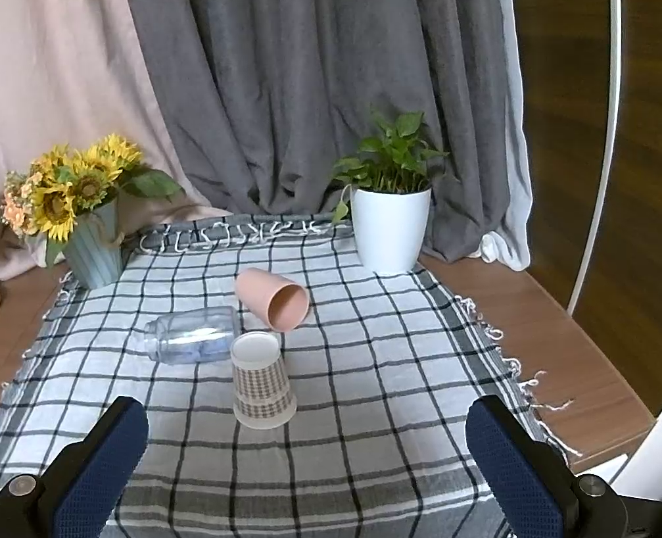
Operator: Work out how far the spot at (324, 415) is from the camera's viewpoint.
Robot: 43.6 centimeters.
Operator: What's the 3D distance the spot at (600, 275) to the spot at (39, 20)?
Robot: 106.8 centimeters.
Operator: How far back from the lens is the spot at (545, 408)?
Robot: 42.6 centimeters.
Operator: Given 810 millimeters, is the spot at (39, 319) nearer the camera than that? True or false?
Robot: True.
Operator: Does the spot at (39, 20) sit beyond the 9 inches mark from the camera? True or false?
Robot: True.
